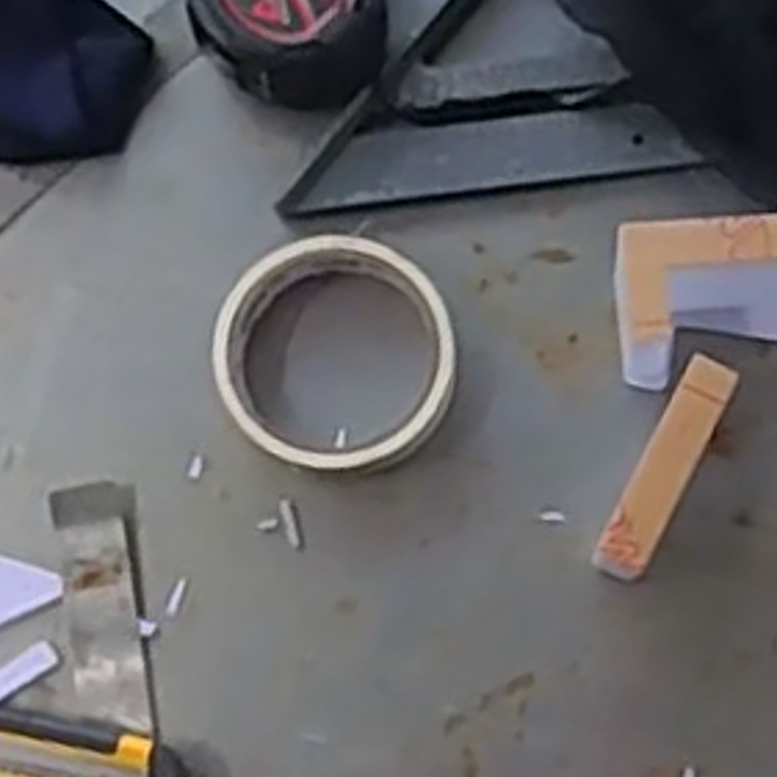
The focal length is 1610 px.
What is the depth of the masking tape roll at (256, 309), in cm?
61.6
